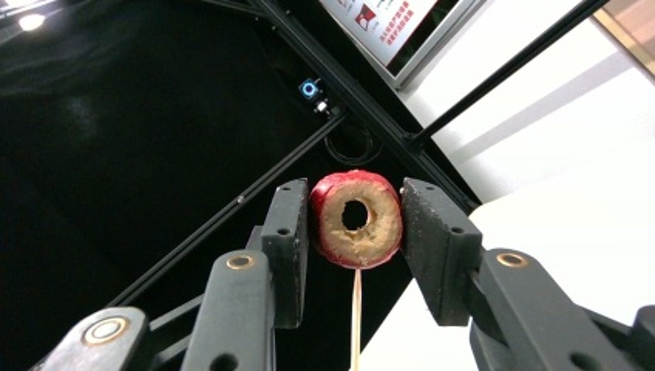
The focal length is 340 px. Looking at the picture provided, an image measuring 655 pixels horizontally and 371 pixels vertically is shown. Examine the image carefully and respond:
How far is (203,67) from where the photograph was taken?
1435 mm

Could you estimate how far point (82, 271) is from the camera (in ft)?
3.602

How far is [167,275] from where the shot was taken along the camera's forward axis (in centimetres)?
116.5

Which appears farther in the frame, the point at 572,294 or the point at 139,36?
the point at 139,36

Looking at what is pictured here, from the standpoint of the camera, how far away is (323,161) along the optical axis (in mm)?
1557

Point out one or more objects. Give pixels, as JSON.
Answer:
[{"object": "red fruit ring", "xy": [332, 232]}]

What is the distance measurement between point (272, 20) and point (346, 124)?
1.875 feet

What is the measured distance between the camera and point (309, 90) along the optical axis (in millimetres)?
1603

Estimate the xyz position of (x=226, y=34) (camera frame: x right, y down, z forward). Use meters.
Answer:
(-0.455, -0.690, 1.522)

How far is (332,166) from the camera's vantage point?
1.571 m

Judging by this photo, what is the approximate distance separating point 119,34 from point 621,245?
1656mm

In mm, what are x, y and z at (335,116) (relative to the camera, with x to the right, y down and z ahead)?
(48, -333, 1608)

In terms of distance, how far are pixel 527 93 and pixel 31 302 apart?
2.009 m

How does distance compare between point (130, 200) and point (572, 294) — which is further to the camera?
point (130, 200)

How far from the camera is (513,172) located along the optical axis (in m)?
1.695

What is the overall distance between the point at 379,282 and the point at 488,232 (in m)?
0.997

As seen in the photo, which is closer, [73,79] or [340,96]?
[73,79]

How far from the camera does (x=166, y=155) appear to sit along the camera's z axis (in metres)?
1.284
